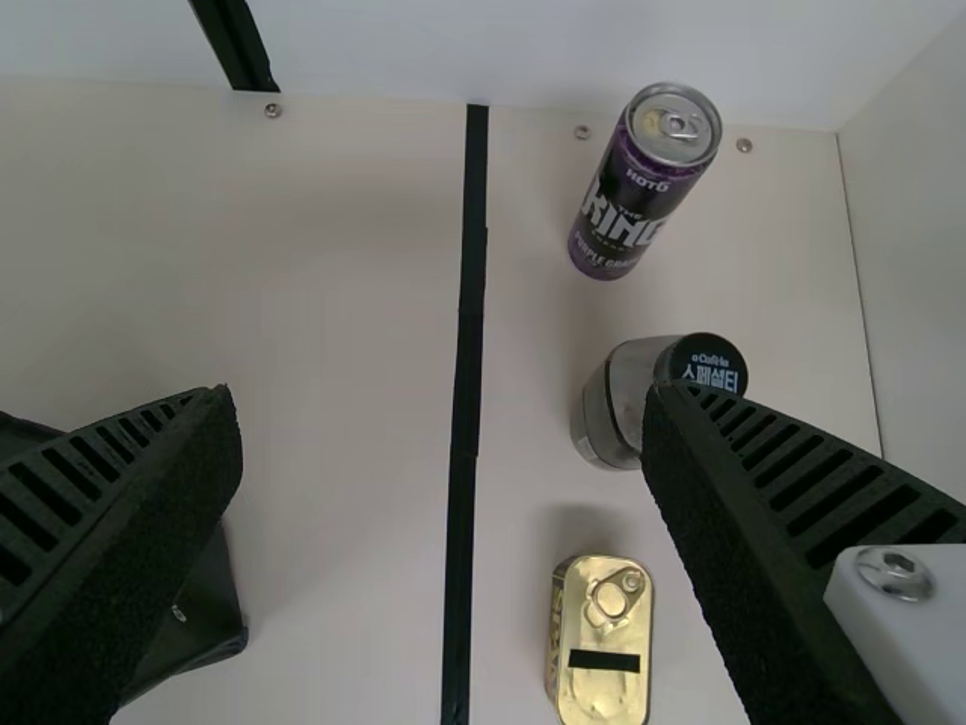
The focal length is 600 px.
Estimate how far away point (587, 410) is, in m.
0.36
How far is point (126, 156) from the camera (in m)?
0.46
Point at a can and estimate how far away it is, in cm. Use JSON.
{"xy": [666, 139], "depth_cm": 32.1}
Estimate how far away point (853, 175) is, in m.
0.49
